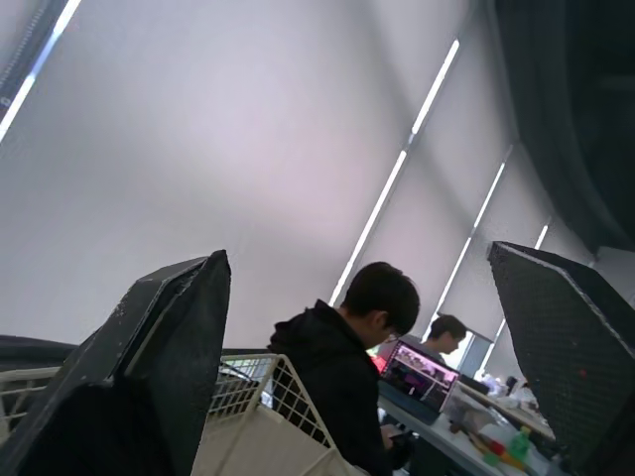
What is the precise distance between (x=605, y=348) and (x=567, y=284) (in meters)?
0.01

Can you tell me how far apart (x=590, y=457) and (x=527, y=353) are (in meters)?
0.02

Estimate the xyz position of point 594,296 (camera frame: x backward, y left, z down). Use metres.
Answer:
(-0.068, -0.048, 0.011)

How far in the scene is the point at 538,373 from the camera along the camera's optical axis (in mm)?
81

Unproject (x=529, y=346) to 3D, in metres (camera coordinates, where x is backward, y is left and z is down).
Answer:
(-0.085, -0.046, 0.024)

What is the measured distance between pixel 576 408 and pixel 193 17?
104.2 cm

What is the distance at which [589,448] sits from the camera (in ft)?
0.22

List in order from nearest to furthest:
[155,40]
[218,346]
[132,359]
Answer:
[132,359], [218,346], [155,40]

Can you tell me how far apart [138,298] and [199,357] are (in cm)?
1.8

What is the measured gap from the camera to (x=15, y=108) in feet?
2.30

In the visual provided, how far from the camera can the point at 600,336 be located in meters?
0.06

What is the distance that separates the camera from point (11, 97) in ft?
2.28

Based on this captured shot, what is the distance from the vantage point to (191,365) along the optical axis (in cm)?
7.5

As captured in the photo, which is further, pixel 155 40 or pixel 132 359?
pixel 155 40

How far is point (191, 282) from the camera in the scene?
0.08 meters

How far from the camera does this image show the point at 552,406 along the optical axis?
77 mm

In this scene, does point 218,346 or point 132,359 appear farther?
point 218,346

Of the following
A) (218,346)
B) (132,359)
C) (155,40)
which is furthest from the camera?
(155,40)

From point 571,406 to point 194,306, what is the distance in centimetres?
7.3

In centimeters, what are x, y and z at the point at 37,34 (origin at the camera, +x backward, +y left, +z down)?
(-69.7, 51.0, -36.1)

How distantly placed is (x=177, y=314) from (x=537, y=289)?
7.3 cm

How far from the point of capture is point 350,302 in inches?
46.66
